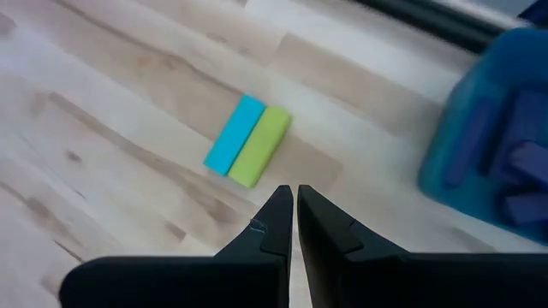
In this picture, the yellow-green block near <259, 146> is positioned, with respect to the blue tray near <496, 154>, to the left.
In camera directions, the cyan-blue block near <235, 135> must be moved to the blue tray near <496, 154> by 0.212 meters to the right, 0.017 meters down and 0.038 meters back.
